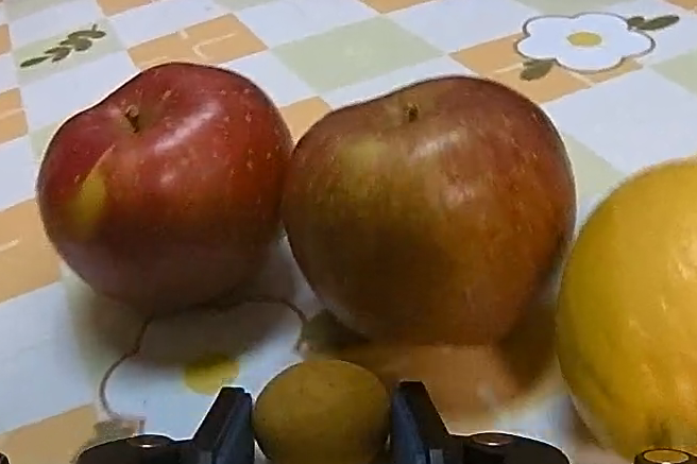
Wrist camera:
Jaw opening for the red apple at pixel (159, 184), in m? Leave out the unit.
0.064
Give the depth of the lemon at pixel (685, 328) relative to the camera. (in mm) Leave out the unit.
122
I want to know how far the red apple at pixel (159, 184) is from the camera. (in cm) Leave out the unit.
17.6
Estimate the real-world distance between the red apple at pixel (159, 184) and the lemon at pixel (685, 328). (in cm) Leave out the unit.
11.4
